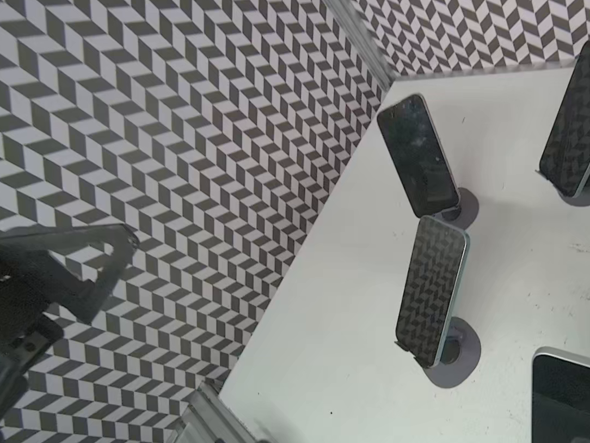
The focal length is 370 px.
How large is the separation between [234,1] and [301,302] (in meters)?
0.489

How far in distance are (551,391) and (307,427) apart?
39.8 centimetres

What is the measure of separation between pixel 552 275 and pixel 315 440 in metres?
0.383

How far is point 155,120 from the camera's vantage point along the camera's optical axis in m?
0.659

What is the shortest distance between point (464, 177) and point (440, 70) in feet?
0.915

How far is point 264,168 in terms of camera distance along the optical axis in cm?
76.1

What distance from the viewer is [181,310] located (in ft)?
2.367

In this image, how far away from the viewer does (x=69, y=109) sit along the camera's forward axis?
1.978 feet

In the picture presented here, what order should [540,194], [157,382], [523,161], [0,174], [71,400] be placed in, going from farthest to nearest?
[157,382] → [71,400] → [0,174] → [523,161] → [540,194]

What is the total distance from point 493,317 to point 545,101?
32.8 cm

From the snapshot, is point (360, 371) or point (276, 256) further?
point (276, 256)

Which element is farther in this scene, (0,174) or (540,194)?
(0,174)

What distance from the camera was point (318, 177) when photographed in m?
0.825

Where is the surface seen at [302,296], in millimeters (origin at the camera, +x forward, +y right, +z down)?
(668, 18, 128)

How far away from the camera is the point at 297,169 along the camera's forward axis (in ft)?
2.625

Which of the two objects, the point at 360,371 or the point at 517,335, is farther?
the point at 360,371

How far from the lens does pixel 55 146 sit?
0.601 metres

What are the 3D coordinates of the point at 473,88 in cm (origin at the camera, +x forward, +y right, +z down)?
(61.6, 32.1, -22.6)

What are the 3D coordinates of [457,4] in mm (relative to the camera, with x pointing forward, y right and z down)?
(571, 264, -330)

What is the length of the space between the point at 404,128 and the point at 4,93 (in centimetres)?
49.1

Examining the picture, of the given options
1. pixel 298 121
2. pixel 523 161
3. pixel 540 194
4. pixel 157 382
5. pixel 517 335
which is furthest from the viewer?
pixel 298 121

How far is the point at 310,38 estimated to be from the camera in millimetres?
770

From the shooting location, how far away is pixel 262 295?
0.800 m
